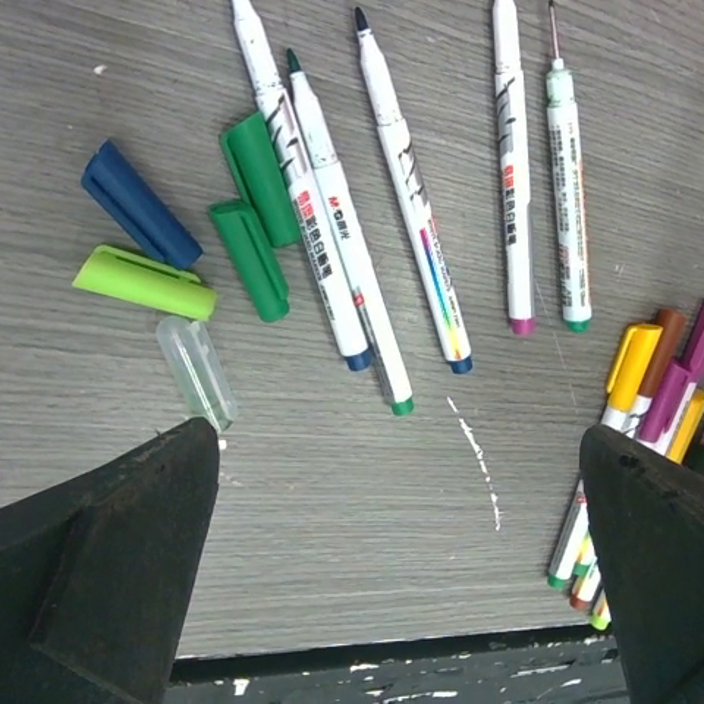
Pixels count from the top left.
Does the loose plastic caps lie left or right of the jaws? Answer in a sentence. Relative to the gripper, the loose plastic caps is on the left.
Side offset from my fingertips to the black rail? Answer in a sentence. Lining my fingers up with the black rail takes a sideways move of 0.5 in left.
Advance the TCP 5 in along its approach direction: would it remain short of the loose plastic caps? no
Find the distance between the black rail and the camera. Answer in a sentence. The distance between the lens and the black rail is 12.0 in.
